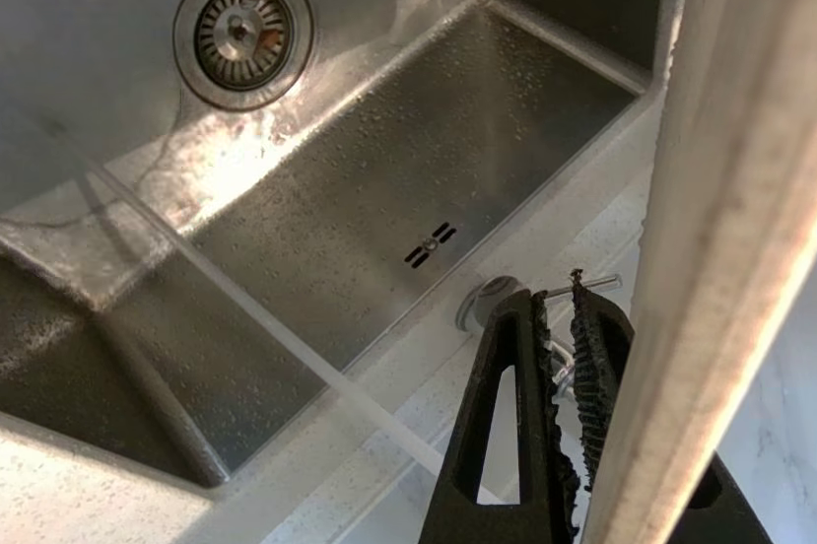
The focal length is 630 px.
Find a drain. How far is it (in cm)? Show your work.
Position in the image: (244, 20)
Edges: (174, 43), (310, 43)
Span in the image = 310 - 174 = 136 px
Physical span ≈ 11.0 cm
Depth = focal length × physical span / span in the image = 630 × 11.0 / 136 = 51.0 cm
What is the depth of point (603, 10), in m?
0.548
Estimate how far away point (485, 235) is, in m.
0.540
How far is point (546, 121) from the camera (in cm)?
57.6
